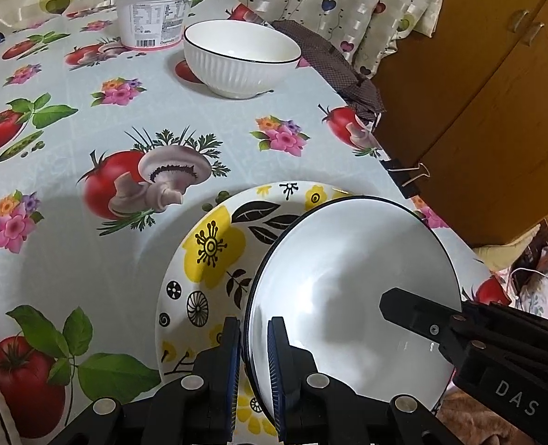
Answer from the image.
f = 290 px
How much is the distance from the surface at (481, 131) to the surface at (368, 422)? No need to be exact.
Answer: ~920 mm.
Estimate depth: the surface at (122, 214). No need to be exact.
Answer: ~182 mm.
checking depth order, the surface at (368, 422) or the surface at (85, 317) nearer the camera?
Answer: The surface at (368, 422).
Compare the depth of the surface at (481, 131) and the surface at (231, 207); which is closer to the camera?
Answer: The surface at (231, 207).
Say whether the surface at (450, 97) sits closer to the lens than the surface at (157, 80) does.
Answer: No.
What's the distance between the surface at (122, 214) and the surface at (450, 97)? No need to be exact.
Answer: ~932 mm.
